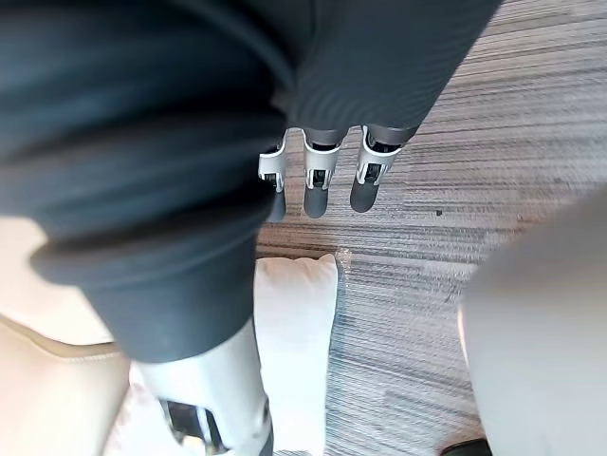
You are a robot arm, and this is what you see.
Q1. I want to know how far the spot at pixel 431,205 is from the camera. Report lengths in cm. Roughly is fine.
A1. 57

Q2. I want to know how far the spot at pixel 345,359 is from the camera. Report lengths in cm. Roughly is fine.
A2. 60

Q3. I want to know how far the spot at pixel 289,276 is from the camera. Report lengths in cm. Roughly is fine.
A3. 54

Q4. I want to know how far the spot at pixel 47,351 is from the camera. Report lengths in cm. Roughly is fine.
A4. 43

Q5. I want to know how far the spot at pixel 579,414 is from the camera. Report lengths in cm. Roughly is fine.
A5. 8

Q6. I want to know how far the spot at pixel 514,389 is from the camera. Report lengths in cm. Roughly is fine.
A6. 9

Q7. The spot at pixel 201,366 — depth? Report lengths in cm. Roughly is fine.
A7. 6

